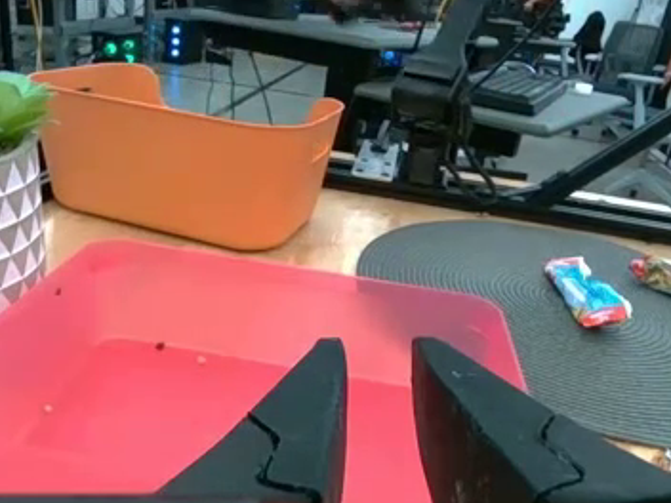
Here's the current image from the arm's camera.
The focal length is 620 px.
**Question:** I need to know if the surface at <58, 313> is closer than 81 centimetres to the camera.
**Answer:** yes

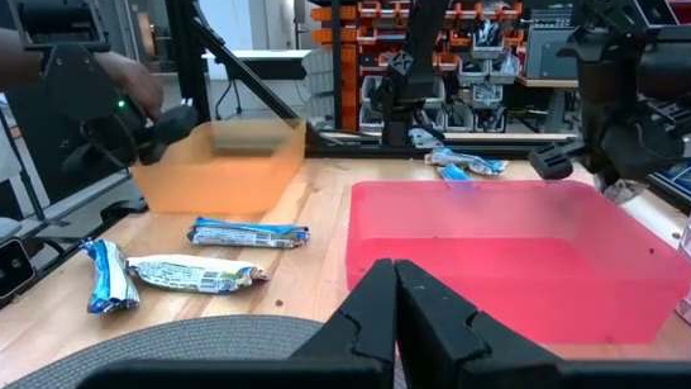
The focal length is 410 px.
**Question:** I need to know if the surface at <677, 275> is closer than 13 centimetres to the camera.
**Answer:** no

